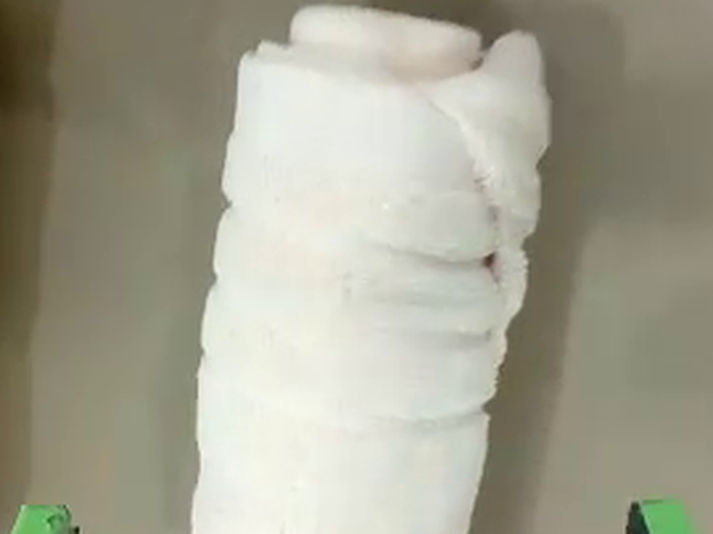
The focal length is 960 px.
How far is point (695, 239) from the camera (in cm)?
24.0
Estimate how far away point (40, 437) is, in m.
0.32
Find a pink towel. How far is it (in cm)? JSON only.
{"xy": [355, 405], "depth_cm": 20.5}
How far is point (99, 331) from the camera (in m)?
0.30
